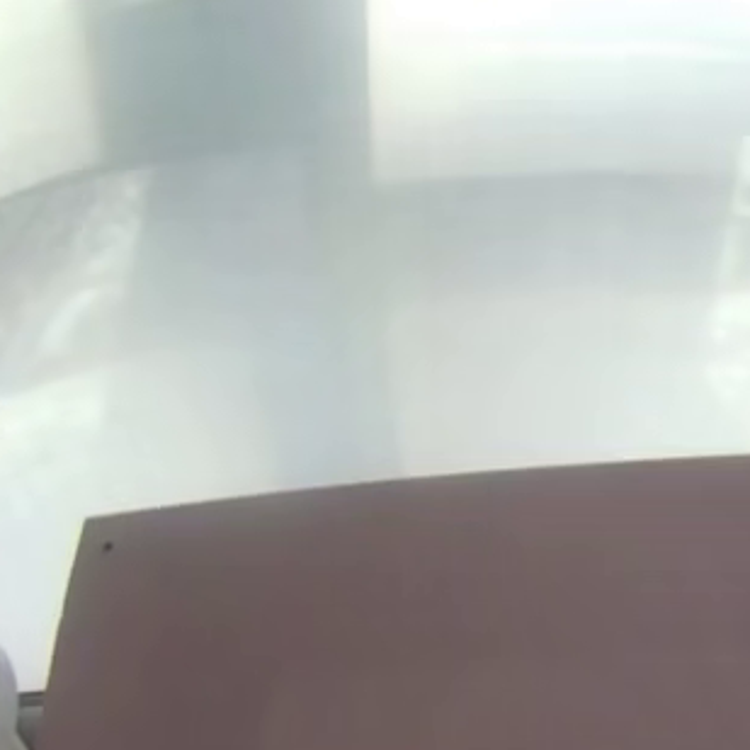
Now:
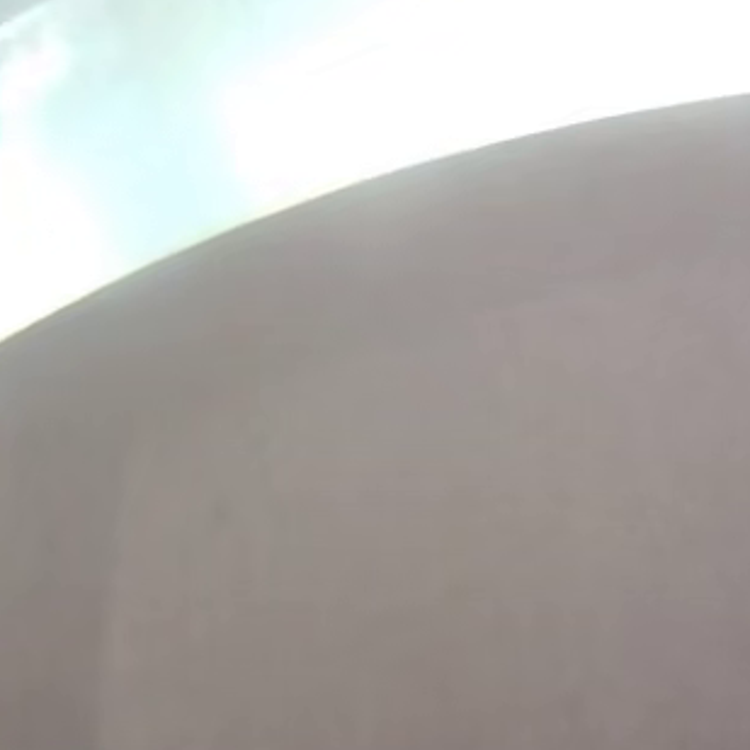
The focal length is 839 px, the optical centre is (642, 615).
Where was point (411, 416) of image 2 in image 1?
[547, 734]
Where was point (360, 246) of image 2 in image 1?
[514, 535]
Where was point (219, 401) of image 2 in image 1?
[365, 662]
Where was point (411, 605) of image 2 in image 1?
out of view
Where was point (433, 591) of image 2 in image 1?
out of view
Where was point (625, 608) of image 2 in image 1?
out of view
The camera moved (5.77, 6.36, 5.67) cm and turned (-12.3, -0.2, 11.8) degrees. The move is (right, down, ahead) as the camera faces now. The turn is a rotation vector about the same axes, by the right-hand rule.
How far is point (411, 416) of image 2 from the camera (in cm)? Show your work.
Match in image 1: (547, 734)
Lens distortion: too large to triangulate
Depth by eye ≈ 33.7 cm
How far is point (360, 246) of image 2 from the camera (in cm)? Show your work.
Match in image 1: (514, 535)
Lens distortion: too large to triangulate
Depth by eye ≈ 38.1 cm
